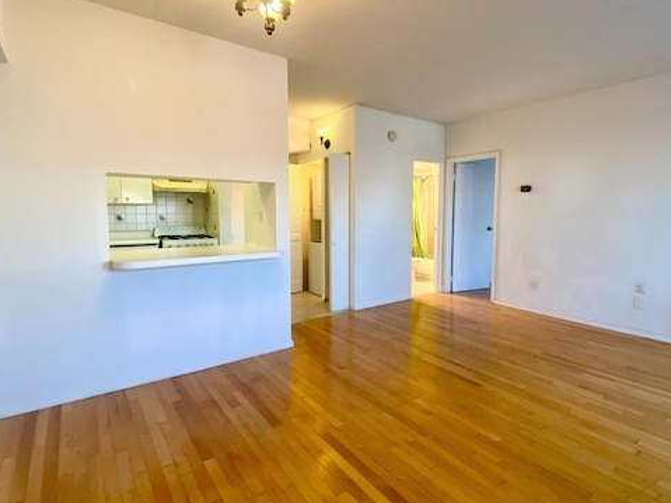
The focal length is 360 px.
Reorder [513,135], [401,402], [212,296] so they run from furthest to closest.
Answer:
[513,135], [212,296], [401,402]

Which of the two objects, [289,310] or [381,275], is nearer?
[289,310]

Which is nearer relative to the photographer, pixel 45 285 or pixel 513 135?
pixel 45 285

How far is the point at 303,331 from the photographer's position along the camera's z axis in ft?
12.9

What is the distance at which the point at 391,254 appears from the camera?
5.02 m

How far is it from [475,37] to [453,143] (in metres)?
2.80

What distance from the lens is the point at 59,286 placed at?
249 centimetres

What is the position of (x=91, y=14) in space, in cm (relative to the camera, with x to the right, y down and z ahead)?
(-159, -156, 245)

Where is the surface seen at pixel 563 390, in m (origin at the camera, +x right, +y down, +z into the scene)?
(1.66, 1.00, 2.49)

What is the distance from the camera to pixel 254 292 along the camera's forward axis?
323cm

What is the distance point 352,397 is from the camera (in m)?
2.50

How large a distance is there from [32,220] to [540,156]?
4.96 m

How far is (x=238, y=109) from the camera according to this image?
9.79 feet

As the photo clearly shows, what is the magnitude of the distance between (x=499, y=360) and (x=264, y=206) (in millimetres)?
2527

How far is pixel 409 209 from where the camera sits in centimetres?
509

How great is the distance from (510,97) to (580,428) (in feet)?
11.7

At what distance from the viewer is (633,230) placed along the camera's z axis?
352 cm

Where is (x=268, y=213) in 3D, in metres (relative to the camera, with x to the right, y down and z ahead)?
(-0.60, -0.35, 3.35)

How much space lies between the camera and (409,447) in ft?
6.41

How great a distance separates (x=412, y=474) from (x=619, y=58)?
367 cm

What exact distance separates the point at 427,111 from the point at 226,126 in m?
2.90

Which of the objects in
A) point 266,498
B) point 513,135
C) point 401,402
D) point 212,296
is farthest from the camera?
point 513,135
